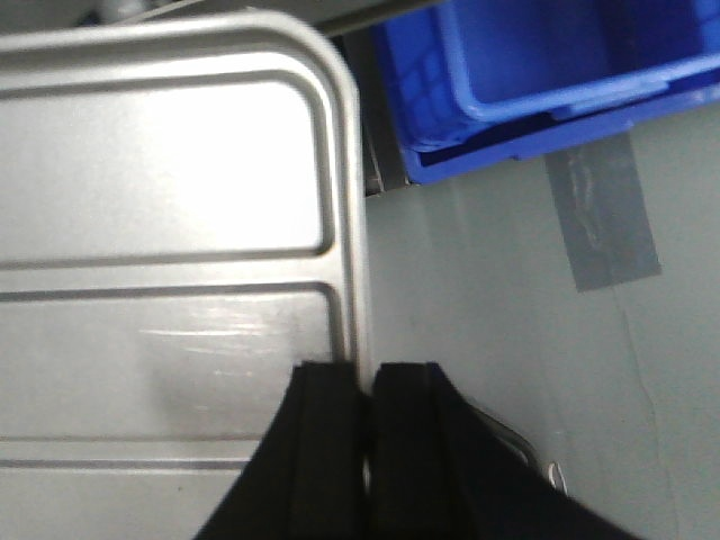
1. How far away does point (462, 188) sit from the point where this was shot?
around 1022 mm
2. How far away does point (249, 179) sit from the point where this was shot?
around 133 mm
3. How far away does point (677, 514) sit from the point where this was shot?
around 1036 mm
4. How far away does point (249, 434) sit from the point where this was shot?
around 143 mm
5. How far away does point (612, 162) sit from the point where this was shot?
around 1003 mm
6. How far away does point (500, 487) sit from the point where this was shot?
around 73 mm
